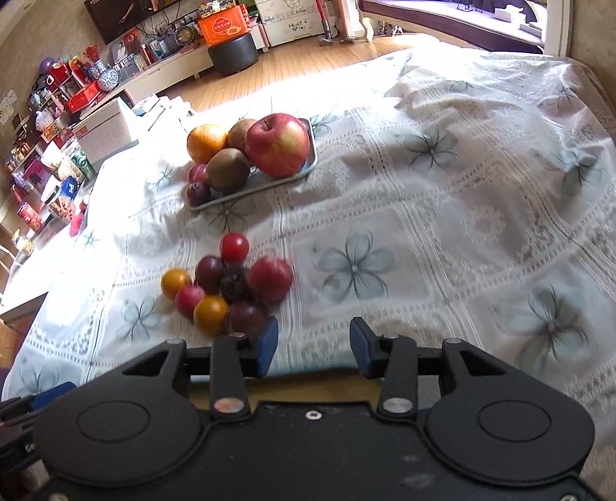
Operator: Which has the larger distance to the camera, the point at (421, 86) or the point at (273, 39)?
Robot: the point at (273, 39)
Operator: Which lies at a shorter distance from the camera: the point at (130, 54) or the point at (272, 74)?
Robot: the point at (272, 74)
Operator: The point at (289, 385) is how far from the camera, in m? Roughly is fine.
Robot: 0.2 m
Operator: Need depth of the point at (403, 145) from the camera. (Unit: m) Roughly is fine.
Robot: 0.3 m
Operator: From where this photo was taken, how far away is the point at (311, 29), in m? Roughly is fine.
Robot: 2.1 m
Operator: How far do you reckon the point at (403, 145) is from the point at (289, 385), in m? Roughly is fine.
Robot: 0.3 m
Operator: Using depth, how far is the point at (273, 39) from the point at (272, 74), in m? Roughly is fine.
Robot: 0.9 m
